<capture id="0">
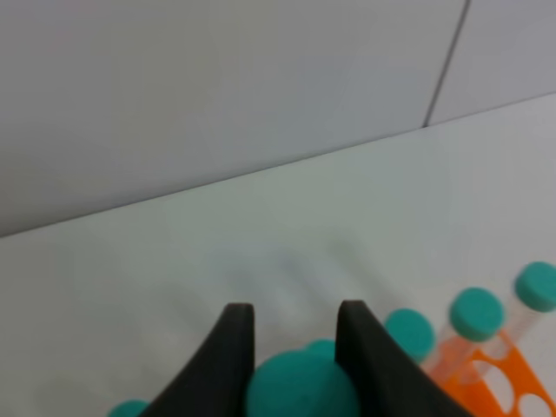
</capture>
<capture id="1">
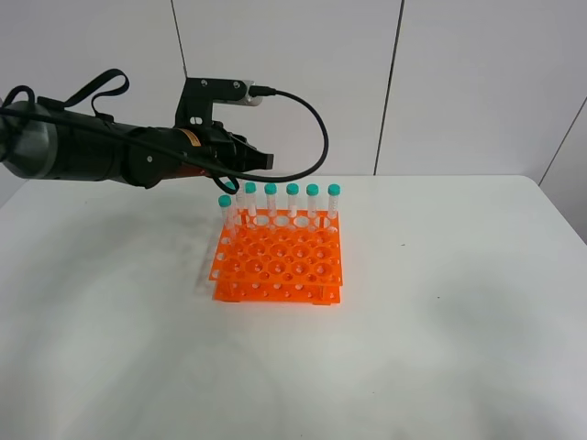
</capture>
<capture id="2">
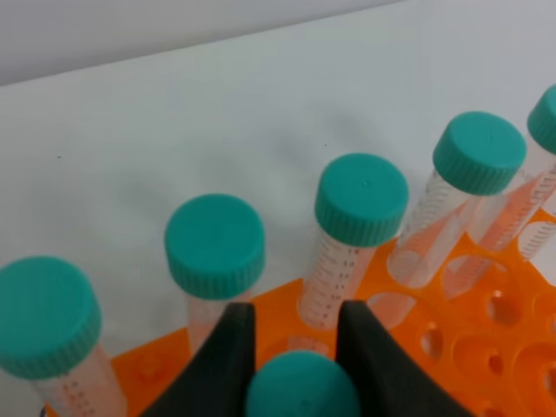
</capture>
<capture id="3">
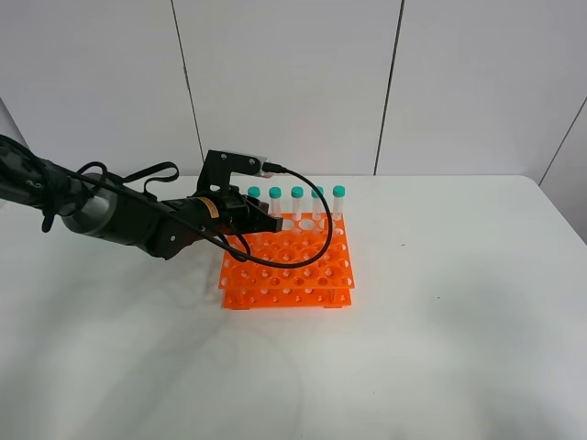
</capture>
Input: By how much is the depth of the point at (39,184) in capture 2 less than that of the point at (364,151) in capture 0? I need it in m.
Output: 0.196 metres
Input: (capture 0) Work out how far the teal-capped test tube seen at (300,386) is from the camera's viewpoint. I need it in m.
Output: about 0.101 metres
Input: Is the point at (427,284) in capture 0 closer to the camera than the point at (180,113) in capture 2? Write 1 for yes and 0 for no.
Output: 0
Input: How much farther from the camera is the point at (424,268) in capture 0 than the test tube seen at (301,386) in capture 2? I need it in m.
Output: 0.276 metres
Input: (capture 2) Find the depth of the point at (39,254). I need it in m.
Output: about 0.232 metres
